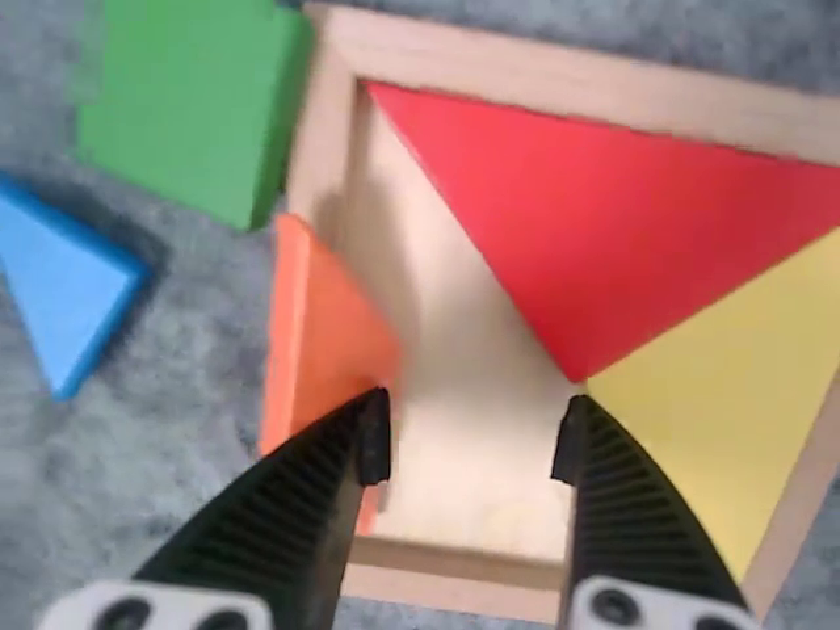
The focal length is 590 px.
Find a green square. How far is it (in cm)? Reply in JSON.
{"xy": [184, 106], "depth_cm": 10.2}
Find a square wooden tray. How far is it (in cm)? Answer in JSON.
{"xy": [526, 79], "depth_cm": 10.4}
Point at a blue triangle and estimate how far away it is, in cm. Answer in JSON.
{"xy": [61, 294], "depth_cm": 11.6}
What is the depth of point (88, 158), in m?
0.11
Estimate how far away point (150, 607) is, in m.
0.07
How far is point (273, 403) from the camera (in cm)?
10.9
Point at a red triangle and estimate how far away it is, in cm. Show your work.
Pixel: (604, 225)
Edge pixels: (562, 368), (608, 125)
Apparent span = sqrt((608 - 562)^2 + (368 - 125)^2) = 247 px
Real span ≈ 4.8 cm
Distance from the camera = focal length * real span / apparent span = 590 * 4.8 / 247 = 11.5 cm
